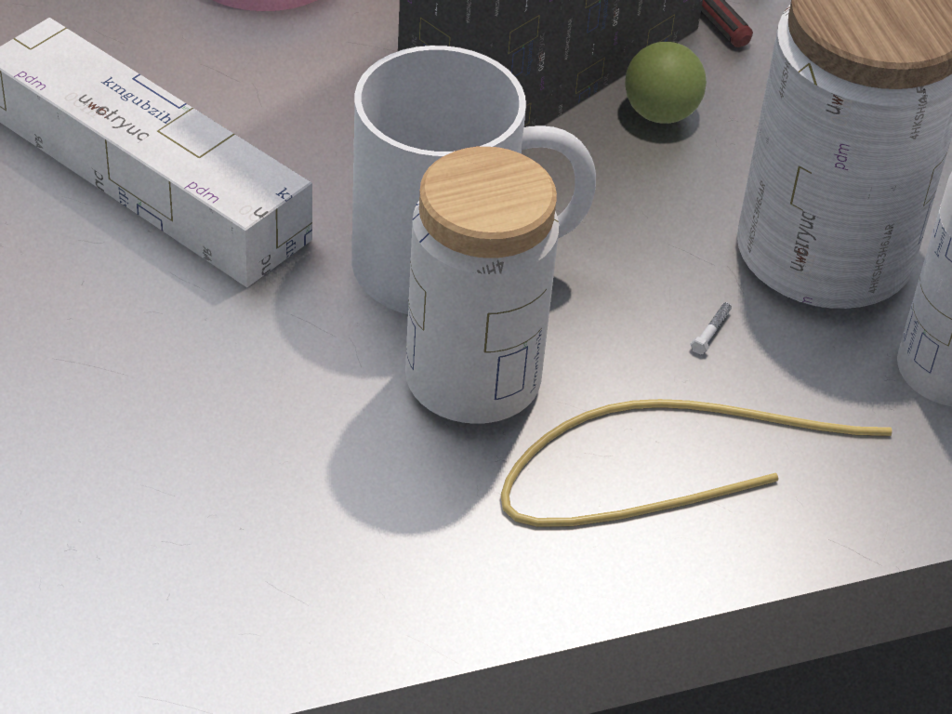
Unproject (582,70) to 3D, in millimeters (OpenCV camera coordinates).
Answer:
(56, -151, 1124)

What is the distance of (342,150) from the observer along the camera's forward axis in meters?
1.10

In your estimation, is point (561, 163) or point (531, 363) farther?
point (561, 163)

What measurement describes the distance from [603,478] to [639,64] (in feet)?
0.84

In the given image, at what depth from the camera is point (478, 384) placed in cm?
95.2

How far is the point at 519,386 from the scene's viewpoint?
3.161ft

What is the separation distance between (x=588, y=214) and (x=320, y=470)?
0.716 feet

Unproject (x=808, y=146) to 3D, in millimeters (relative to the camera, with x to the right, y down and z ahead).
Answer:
(152, -96, 975)

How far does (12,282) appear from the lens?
1.03 meters

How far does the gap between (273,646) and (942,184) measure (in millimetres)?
450

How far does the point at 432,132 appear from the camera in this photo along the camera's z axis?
40.91 inches

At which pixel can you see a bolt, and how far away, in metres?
(710, 330), 1.021 metres

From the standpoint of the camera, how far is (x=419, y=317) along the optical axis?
942mm

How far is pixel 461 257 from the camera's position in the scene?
35.57 inches

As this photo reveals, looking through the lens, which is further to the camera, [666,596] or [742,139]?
[742,139]

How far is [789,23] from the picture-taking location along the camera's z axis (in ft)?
3.17

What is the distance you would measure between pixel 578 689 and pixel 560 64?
615mm

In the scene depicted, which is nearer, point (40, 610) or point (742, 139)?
point (40, 610)
